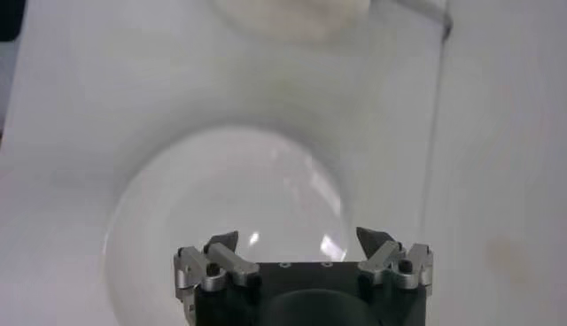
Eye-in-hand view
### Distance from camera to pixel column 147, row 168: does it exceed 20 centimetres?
yes

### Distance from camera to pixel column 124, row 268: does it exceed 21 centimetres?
yes

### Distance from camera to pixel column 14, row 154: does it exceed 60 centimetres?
no

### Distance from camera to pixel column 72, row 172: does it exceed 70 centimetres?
no

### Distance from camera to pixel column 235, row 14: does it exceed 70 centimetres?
no

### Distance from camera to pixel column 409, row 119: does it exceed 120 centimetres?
no

